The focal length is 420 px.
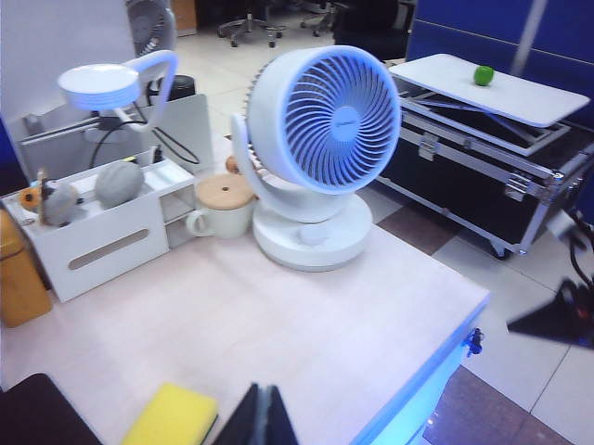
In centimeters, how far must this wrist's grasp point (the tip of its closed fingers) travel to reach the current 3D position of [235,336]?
50.1

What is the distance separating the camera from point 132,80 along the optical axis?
0.38 m

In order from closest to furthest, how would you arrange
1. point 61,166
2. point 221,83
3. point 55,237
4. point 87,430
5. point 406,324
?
point 87,430 → point 55,237 → point 406,324 → point 61,166 → point 221,83

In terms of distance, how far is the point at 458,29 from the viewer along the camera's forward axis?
2133 millimetres

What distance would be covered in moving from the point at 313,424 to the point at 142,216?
14.87 inches

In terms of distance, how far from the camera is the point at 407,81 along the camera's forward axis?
1.85 metres

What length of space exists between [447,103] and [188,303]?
1.60m

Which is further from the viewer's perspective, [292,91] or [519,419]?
[519,419]

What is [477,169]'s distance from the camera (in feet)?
5.63

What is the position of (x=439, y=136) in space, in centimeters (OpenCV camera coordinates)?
(57.4, -37.2, 180.4)

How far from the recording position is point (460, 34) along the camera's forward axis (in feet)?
7.00

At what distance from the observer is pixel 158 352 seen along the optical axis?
55.0cm

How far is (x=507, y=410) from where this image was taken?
129.3cm

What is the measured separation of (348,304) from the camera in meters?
0.63

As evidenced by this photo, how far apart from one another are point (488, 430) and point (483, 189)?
36.12 inches

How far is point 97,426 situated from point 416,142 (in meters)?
1.71

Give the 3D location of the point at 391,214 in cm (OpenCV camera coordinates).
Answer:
(42.2, -4.4, 206.1)

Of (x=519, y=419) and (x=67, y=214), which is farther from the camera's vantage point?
(x=519, y=419)

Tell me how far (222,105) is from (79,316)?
2.67 m

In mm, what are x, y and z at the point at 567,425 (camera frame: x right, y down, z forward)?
(784, 603, 1257)

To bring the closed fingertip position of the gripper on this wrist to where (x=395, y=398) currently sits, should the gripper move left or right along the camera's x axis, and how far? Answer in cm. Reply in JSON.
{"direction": "right", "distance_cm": 12.1}

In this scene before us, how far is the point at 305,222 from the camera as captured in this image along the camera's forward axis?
687mm

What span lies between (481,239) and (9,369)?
184.8cm

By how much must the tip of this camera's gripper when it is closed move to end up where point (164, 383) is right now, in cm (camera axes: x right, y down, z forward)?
(-15.0, 14.4, 38.6)

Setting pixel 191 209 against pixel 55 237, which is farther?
pixel 191 209

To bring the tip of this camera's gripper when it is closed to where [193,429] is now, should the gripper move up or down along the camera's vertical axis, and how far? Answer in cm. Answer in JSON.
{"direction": "down", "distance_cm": 17.8}

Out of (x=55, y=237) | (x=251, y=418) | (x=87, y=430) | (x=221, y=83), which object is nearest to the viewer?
(x=251, y=418)
